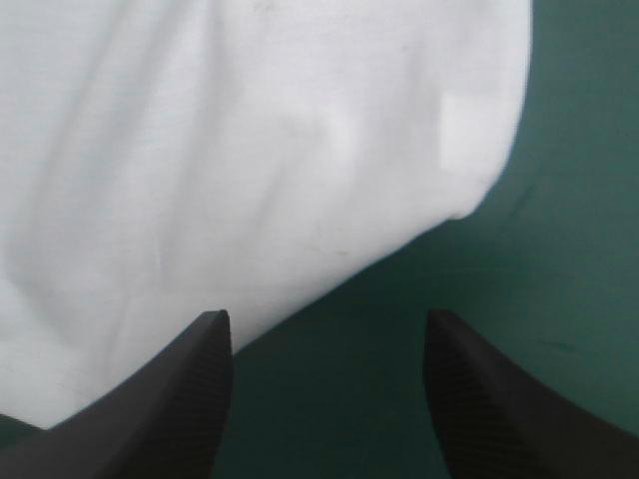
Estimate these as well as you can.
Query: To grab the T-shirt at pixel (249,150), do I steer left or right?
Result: left
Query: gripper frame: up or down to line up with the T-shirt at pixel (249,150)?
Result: up
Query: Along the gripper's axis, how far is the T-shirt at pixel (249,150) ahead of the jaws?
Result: 4.9 cm
